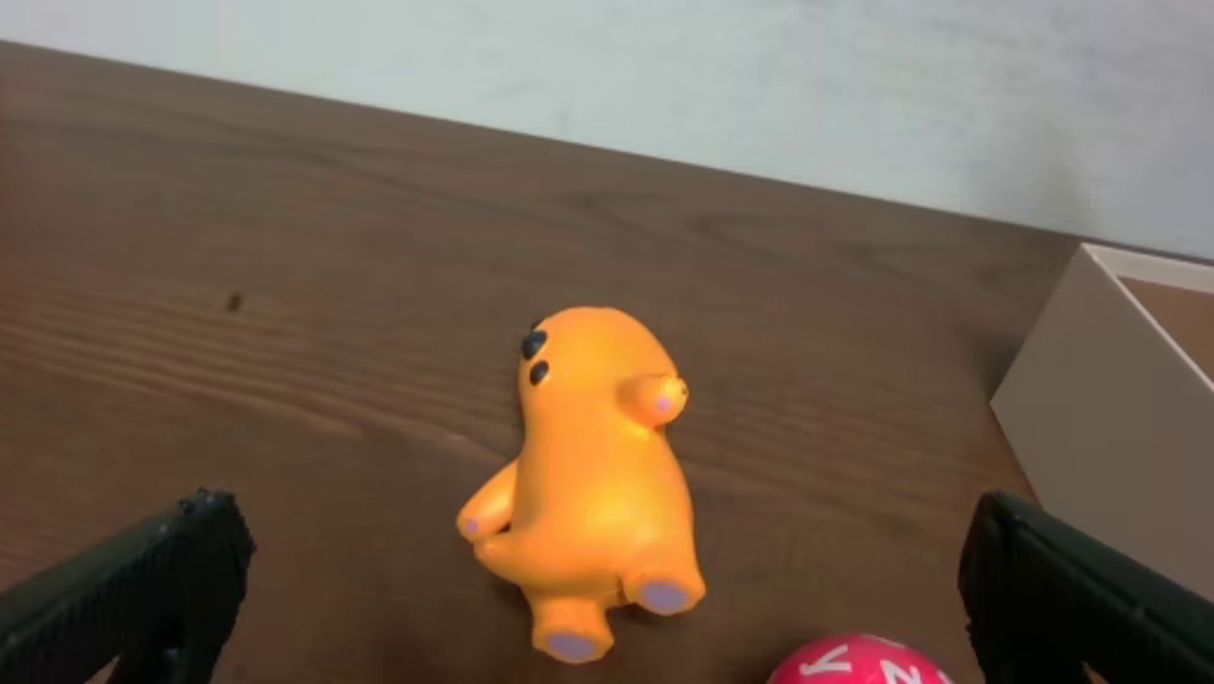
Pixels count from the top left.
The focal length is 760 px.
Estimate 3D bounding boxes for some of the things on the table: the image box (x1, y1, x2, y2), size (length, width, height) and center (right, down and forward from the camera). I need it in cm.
1. orange toy figure: [458, 308, 705, 663], [11.3, 7.1, 7.6], [-1.3, 4.5, 27.8] cm

